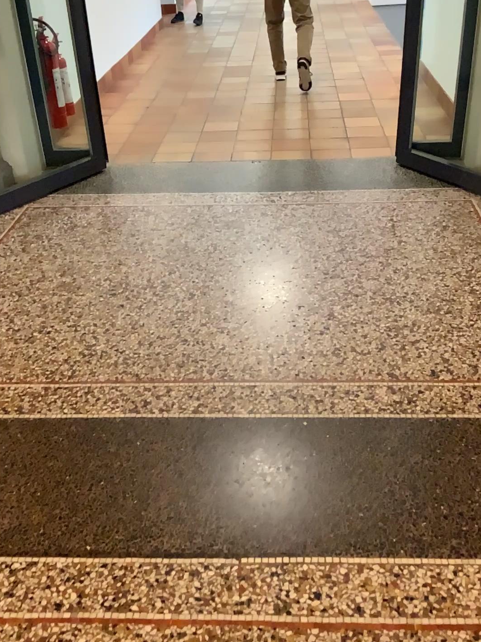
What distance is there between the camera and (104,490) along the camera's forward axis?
6.68 ft

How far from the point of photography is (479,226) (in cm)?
349

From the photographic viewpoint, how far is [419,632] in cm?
161

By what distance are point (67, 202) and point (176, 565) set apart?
106 inches

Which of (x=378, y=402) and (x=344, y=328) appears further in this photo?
(x=344, y=328)

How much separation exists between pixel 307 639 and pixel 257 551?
271 mm

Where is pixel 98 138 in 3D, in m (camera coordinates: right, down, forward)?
(-0.84, -1.07, 4.21)

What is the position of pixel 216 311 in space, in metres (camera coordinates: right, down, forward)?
(-0.10, -0.04, 2.89)

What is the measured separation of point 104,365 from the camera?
2.58m

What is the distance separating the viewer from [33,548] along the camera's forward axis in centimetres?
185

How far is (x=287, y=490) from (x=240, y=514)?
156 mm

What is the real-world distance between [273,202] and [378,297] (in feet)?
3.78

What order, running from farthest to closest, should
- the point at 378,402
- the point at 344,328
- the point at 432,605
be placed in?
the point at 344,328 → the point at 378,402 → the point at 432,605

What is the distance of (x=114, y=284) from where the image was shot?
123 inches

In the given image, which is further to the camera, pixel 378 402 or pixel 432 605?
pixel 378 402

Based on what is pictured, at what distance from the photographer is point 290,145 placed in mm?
4651

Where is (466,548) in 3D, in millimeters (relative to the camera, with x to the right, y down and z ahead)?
(564, 566, 1799)

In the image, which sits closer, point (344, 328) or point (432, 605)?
point (432, 605)

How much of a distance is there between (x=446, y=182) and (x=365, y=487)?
2485mm

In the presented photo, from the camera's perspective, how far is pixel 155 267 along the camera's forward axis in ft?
10.7

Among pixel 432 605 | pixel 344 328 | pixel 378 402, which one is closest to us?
pixel 432 605

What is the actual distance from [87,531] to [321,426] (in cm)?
77

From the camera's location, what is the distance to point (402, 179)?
4101 millimetres
